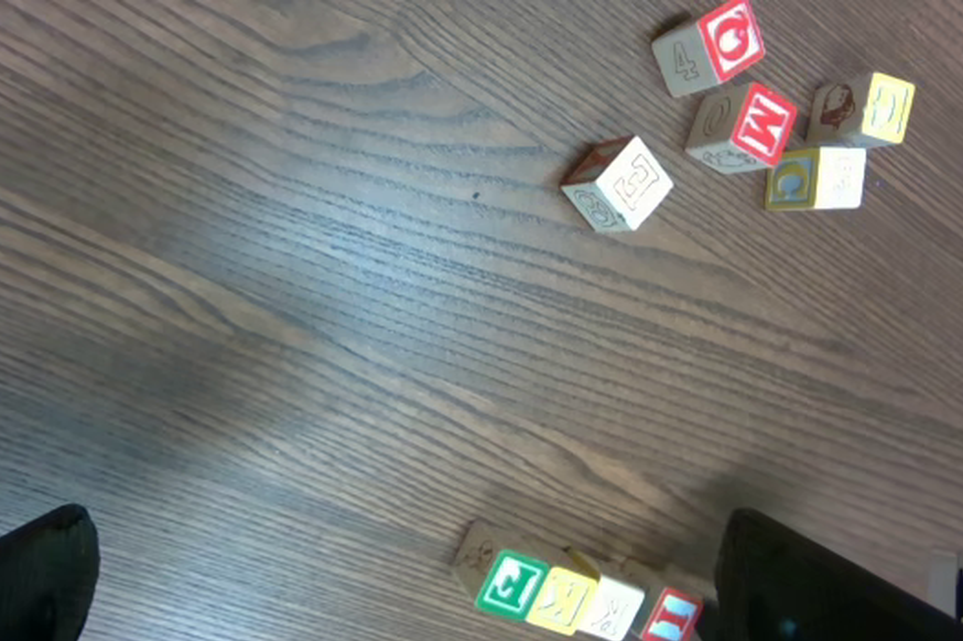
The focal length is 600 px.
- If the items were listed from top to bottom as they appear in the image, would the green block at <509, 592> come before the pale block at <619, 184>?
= no
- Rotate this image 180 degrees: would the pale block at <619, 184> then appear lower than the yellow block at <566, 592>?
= yes
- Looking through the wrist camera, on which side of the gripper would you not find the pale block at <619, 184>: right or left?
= left
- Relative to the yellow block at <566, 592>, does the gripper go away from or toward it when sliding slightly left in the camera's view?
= away from
